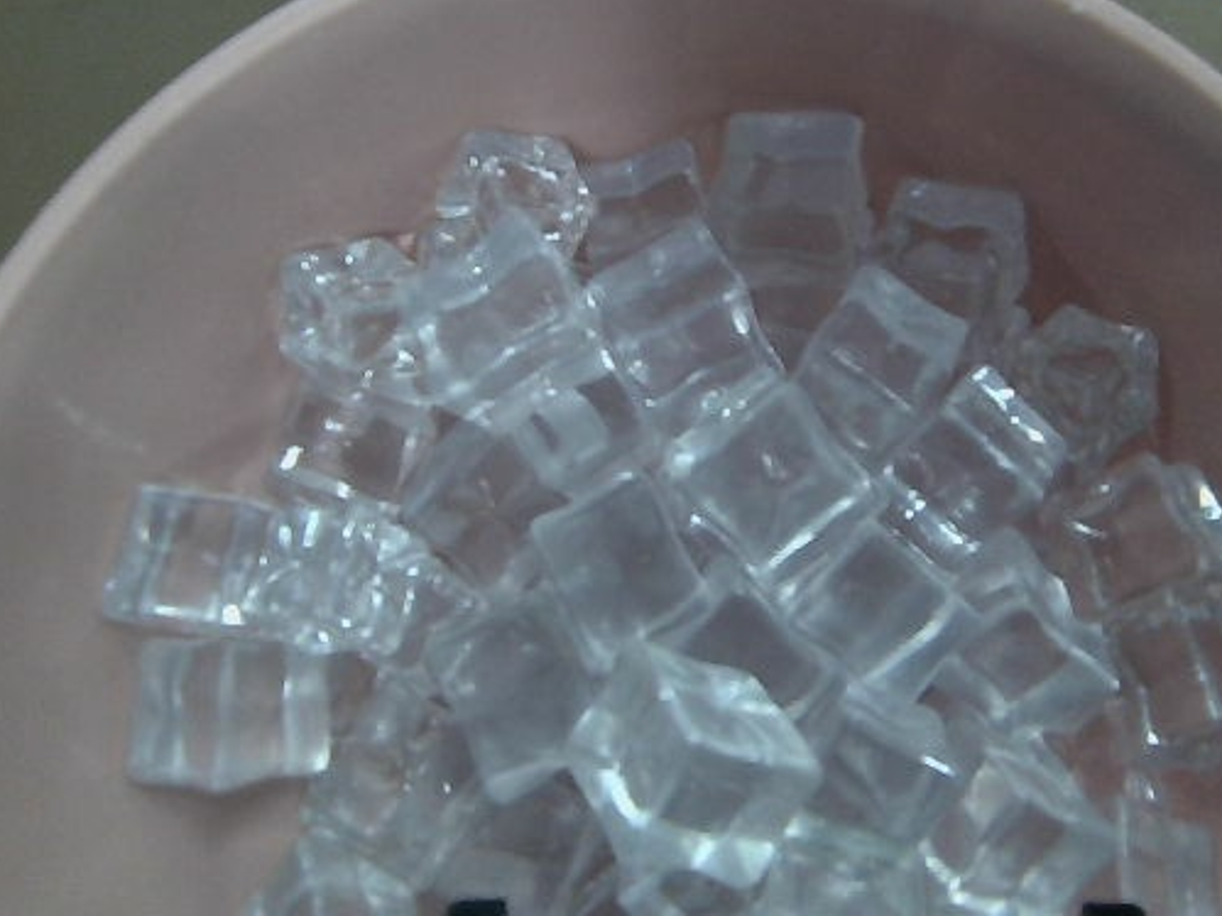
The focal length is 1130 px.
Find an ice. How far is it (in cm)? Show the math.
Pixel: (231, 713)
Edges: (137, 706), (329, 727)
Size in the image = sqrt((329 - 137)^2 + (727 - 706)^2) = 193 px
Physical size: about 2.9 cm
Distance from the camera = focal length * physical size / size in the image = 1130 * 2.9 / 193 = 17.0 cm
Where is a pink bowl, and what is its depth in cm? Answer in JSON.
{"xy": [618, 23], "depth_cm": 15.9}
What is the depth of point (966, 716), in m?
0.178
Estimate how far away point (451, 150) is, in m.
0.181
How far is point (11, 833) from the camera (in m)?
0.151
